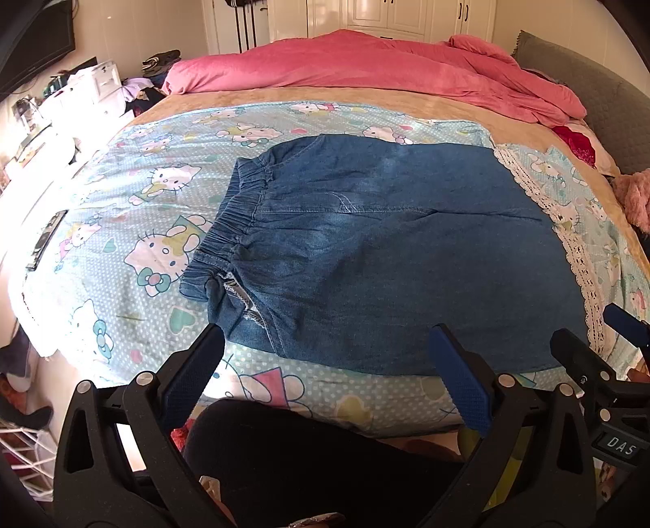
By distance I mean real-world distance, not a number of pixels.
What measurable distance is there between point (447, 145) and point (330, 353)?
0.411 m

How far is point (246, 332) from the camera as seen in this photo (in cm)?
18.7

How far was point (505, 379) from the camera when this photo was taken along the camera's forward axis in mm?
61

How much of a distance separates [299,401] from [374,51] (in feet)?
3.062

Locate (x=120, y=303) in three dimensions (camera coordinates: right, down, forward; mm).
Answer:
(-227, 49, 206)

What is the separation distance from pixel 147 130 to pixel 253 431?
72.8cm

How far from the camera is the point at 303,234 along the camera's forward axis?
24.4 centimetres

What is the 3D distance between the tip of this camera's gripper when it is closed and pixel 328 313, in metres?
0.065

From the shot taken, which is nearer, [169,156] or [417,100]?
[169,156]

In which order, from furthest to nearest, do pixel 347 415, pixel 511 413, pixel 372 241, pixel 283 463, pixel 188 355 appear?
pixel 372 241, pixel 347 415, pixel 283 463, pixel 188 355, pixel 511 413

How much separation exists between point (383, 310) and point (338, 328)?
4.0 centimetres

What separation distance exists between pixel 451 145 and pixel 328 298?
1.253 feet

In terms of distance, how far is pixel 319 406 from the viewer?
172 millimetres

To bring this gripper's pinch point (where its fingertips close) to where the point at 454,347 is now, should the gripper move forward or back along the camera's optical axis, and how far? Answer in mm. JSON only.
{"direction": "back", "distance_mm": 47}

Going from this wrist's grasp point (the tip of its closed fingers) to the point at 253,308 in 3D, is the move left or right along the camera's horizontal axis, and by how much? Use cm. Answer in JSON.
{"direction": "left", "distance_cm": 5.8}

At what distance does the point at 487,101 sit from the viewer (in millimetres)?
648

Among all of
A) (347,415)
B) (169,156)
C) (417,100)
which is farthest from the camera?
(417,100)

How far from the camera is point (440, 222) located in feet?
0.849

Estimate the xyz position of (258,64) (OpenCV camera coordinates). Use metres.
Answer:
(-0.206, -0.605, 0.585)

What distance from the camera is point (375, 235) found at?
24.1cm

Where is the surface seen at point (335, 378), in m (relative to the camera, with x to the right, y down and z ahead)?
(0.008, 0.093, 0.179)

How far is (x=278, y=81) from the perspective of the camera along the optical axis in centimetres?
61.6

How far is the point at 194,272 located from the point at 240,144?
0.278 metres

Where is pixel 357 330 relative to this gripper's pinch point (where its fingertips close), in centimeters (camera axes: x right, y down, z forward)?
(2.6, 2.1, 5.7)

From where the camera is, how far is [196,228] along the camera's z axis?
26.4cm

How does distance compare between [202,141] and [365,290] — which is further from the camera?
[202,141]
